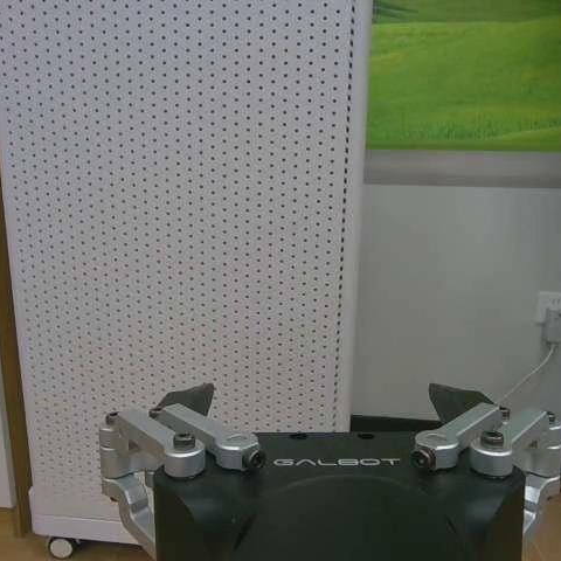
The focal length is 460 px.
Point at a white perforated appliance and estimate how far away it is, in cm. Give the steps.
Pixel: (170, 234)
Endpoints: (11, 258), (354, 258)
Size in pixels = 354 − 11 = 343 px
Actual size ≈ 53.6 cm
Distance = focal length × actual size ÷ size in pixels = 460 × 53.6 ÷ 343 = 71.9 cm
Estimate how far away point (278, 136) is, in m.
0.64
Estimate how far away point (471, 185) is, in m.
1.12
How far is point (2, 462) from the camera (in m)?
0.83
